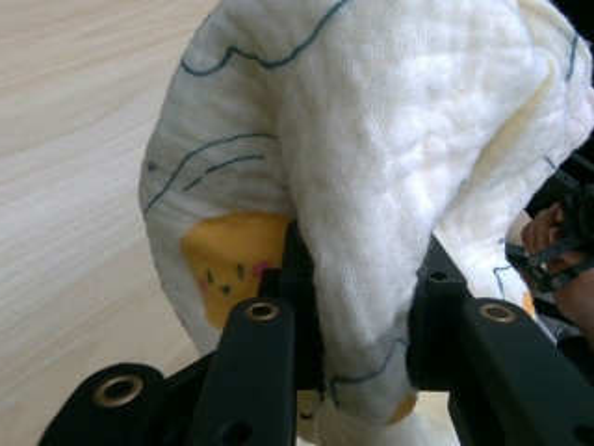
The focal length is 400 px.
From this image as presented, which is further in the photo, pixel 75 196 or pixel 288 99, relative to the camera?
pixel 75 196

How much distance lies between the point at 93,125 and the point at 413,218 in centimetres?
24.6

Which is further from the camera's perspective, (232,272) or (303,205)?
(232,272)

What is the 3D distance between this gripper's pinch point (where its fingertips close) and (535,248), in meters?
0.296

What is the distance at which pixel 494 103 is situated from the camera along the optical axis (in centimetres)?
7.6

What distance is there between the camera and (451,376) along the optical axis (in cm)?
7.7

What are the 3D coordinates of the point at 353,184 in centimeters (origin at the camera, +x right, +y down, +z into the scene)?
(1.0, -0.7, 7.0)

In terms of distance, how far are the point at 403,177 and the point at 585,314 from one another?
409mm

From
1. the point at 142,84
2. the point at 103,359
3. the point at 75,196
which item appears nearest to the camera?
the point at 103,359

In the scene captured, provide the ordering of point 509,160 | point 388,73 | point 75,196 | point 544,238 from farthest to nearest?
point 544,238 > point 75,196 > point 509,160 > point 388,73

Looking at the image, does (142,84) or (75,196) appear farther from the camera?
(142,84)

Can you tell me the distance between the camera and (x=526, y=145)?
8.9 centimetres

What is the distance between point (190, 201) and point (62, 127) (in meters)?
0.196

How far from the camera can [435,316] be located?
76mm

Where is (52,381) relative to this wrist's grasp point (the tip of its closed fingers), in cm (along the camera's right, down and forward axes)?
(-13.5, 7.0, 8.9)

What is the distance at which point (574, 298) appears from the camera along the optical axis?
14.48 inches

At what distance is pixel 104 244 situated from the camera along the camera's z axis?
0.776ft

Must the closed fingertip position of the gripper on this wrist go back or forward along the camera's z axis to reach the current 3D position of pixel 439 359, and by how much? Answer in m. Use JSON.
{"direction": "back", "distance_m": 0.034}

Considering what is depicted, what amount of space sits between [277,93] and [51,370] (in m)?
0.196

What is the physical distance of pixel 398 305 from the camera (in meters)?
0.074

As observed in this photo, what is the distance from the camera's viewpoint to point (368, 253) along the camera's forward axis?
0.231 feet

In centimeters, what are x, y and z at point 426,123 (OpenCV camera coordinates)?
(2.3, -1.8, 7.1)

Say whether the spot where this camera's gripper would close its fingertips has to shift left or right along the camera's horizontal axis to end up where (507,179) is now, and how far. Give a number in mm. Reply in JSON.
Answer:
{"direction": "right", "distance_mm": 35}

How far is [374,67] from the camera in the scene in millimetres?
67

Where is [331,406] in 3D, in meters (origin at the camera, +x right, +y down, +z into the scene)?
(0.007, 0.038, 0.083)

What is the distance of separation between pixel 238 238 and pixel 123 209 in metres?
0.175

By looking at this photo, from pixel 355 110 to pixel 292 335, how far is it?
0.129ft
